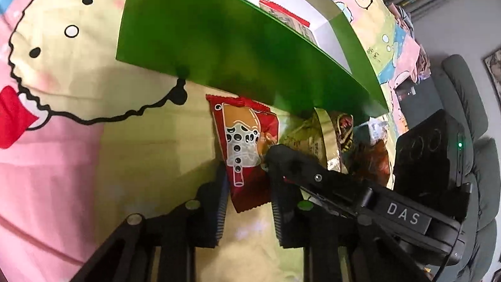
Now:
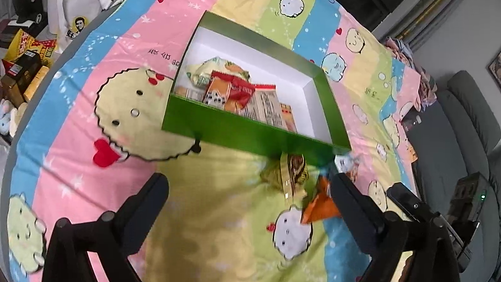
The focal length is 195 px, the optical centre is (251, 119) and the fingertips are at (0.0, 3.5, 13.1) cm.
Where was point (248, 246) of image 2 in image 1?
[272, 259]
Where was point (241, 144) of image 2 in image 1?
[253, 89]
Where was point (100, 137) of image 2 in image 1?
[6, 84]
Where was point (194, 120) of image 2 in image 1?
[178, 31]
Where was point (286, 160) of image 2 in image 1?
[330, 123]
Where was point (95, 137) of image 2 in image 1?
out of view
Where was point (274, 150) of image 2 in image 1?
[303, 103]
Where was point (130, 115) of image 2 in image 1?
[62, 36]
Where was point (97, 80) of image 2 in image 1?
out of view
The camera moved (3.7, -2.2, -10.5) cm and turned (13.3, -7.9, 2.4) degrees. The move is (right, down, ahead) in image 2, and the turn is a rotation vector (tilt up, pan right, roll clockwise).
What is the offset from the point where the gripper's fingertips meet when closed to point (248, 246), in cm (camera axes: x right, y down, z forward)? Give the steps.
Match in image 1: (272, 259)
Lens distortion: large, but it has little effect on this depth
Corrected for the turn = (272, 259) rotated by (-13.3, 7.9, -2.4) degrees = (317, 348)
Parallax in y = 348 - 246 = 102 px
Pixels from centre = 348 - 119 = 229 px
Depth = (focal length * move down - pixels from centre * move ahead) / parallax = (195 * (-2.2) - 229 * (-10.5)) / 102 = (-429 - (-2404.5)) / 102 = 1975.5 / 102 = 19.4 cm
Right of the camera ~ -0.4 cm
Down from the camera ~ 14.9 cm
Offset = (right, down, depth) - fingertips = (-0.4, 14.9, 19.4) - (0.0, 3.5, 13.1) = (-0.4, 11.4, 6.3) cm
Between the fingers? no
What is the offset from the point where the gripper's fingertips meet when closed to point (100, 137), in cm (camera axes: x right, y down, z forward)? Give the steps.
Match in image 1: (6, 84)
Lens distortion: too large to triangulate
Depth by eye ~ 15.8 cm
Right of the camera ~ -15.9 cm
Down from the camera ~ 1.9 cm
Offset = (right, down, depth) - fingertips = (-15.9, 1.9, 15.8) - (0.0, 3.5, 13.1) = (-15.9, -1.6, 2.7) cm
Between the fingers? no
